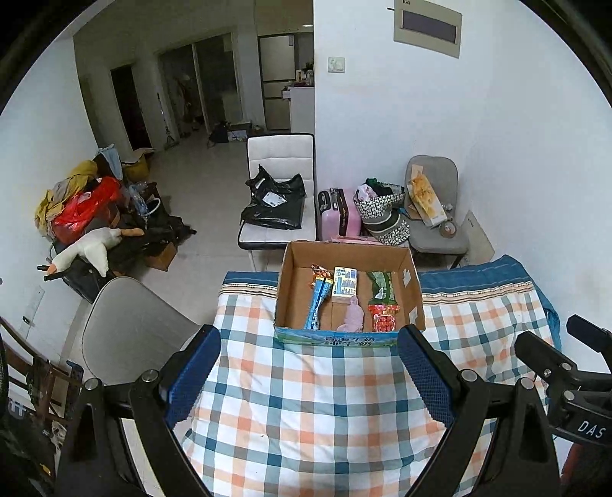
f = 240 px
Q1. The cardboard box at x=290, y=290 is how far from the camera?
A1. 63.5 centimeters.

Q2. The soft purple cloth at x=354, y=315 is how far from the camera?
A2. 54.2 centimeters.

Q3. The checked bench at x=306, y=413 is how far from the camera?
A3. 41.8 centimeters.

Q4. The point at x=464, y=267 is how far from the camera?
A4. 67.9 centimeters.

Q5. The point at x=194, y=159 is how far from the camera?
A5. 297.3 centimeters.

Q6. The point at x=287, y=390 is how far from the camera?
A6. 45.5 centimeters.

